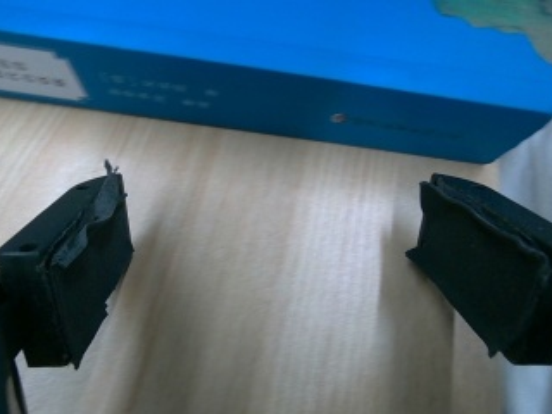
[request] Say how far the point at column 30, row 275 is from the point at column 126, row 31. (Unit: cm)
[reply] Straight line: 6.5 centimetres.
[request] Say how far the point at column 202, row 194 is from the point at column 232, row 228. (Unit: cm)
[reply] Straight line: 1.3 centimetres.
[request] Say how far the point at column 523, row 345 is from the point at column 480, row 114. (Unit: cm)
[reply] Straight line: 5.6 centimetres.
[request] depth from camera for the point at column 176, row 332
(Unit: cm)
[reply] 9.2 centimetres from the camera.
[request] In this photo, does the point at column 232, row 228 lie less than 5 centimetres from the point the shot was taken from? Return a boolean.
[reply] false
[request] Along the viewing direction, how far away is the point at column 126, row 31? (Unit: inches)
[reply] Somewhere near 3.6 inches.
